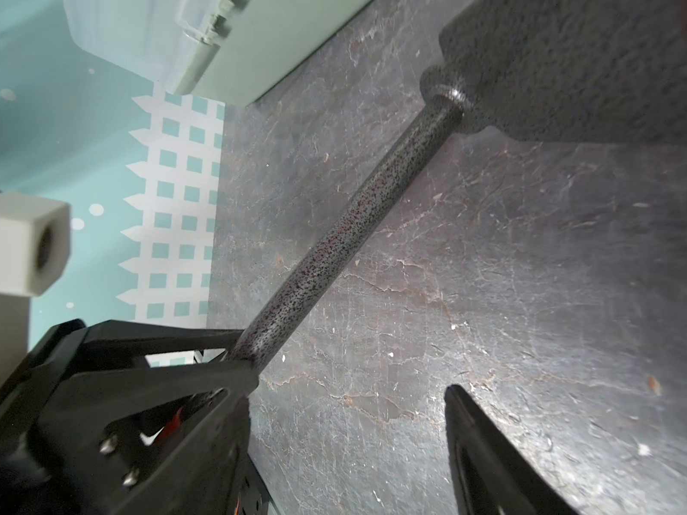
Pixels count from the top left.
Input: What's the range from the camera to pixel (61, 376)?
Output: Depth: 127 mm.
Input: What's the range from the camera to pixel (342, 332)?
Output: Depth: 267 mm.
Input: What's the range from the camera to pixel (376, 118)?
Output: Depth: 242 mm.
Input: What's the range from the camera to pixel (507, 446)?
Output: Depth: 70 mm.
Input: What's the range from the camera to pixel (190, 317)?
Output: Depth: 661 mm.
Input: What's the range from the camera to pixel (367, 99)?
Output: Depth: 252 mm.
